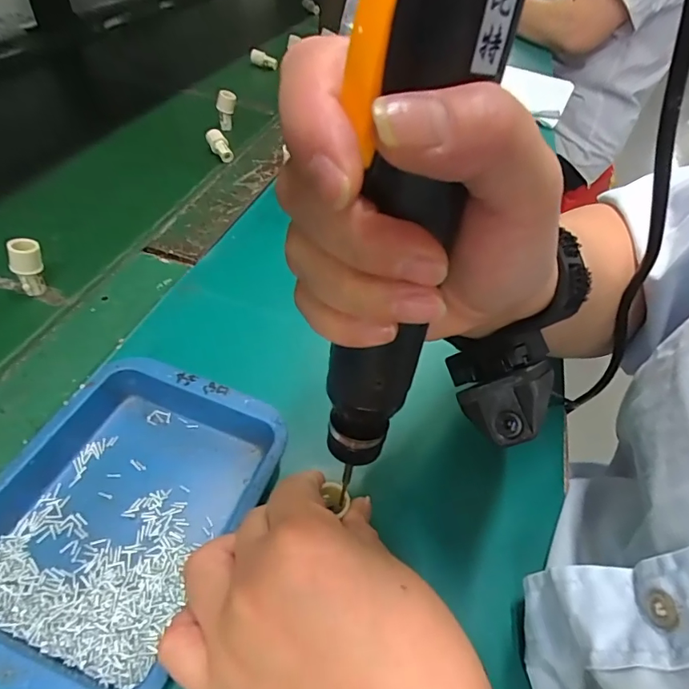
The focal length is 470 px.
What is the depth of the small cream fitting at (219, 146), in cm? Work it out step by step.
Edges: (211, 128), (227, 163)
True size ≈ 4.3 cm
Size in the image = √((227 - 211)² + (163 - 128)²) = 38 px
Distance from the camera = focal length · true size / size in the image = 470 · 4.3 / 38 = 53.2 cm
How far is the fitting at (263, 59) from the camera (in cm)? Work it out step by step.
Edges: (249, 54), (278, 66)
True size ≈ 4.9 cm
Size in the image = √((278 - 249)² + (66 - 54)²) = 31 px
Distance from the camera = focal length · true size / size in the image = 470 · 4.9 / 31 = 74.3 cm
